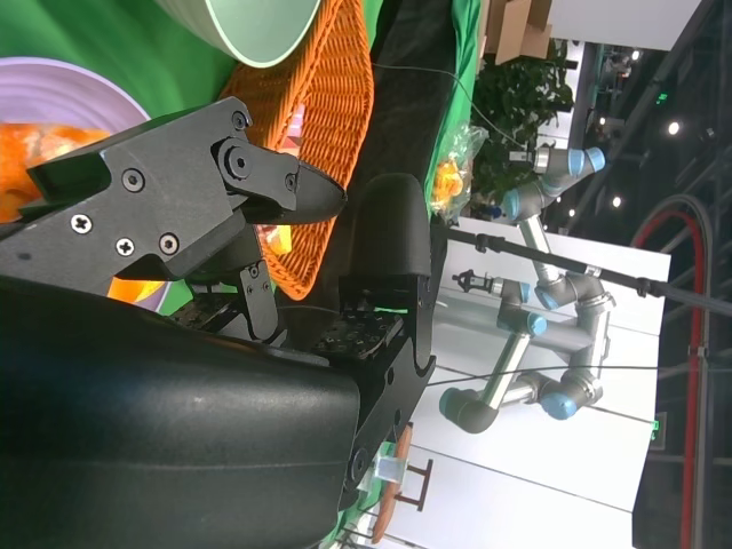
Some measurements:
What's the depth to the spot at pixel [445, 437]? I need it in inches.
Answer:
It's roughly 73.1 inches from the lens.
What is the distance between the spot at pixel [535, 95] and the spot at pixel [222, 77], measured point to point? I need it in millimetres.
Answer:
4526 millimetres or so.
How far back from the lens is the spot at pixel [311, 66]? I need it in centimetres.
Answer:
Estimated at 35.9 centimetres.
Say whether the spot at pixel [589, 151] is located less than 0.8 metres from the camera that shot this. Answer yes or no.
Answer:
No
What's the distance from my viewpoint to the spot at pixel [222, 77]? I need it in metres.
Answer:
Approximately 0.390 metres.
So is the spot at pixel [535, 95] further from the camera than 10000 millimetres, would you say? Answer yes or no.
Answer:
No
